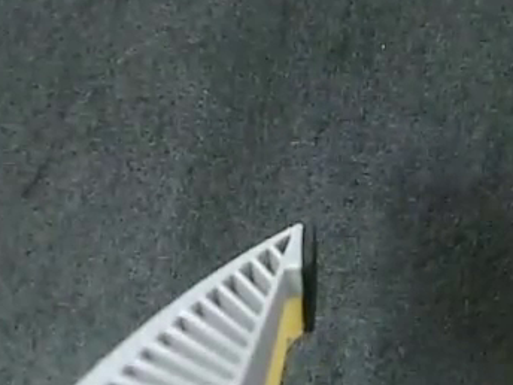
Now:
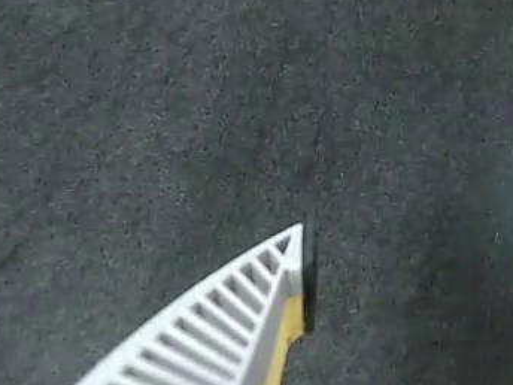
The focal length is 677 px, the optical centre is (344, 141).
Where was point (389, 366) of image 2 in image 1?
[460, 255]
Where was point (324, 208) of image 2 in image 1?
[367, 87]
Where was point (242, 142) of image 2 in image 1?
[264, 24]
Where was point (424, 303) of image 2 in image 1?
[493, 182]
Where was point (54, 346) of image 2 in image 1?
[96, 269]
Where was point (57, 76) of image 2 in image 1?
out of view
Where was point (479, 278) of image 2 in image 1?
out of view
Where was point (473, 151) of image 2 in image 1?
out of view
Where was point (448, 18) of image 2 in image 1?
out of view
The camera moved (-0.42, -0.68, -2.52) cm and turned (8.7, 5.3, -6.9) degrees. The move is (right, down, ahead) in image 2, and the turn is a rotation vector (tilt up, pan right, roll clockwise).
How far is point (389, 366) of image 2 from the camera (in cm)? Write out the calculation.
Match in image 1: (460, 255)
Lens distortion: small
With the camera's turn undone = (460, 255) rotated by (-8.7, -5.3, 6.9) degrees = (378, 372)
Disparity in x = 378 − 389 = -11 px
Pixels from centre = 378 − 344 = 34 px
Depth = (focal length × move right − pixels from centre × move ahead) ÷ disparity = (677 × (-0.42) − 34 × (-2.52)) ÷ (-11) = (-284.34 − (-85.68)) ÷ (-11) = -198.66 ÷ (-11) = 18.1 cm
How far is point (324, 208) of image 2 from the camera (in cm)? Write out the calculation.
Match in image 1: (367, 87)
Lens distortion: small
With the camera's turn undone = (367, 87) rotated by (-8.7, -5.3, 6.9) degrees = (304, 189)
Disparity in x = 304 − 324 = -20 px
Pixels from centre = 304 − 344 = -40 px
Depth = (focal length × move right − pixels from centre × move ahead) ÷ disparity = (677 × (-0.42) − (-40) × (-2.52)) ÷ (-20) = (-284.34 − 100.8) ÷ (-20) = -385.14 ÷ (-20) = 19.3 cm
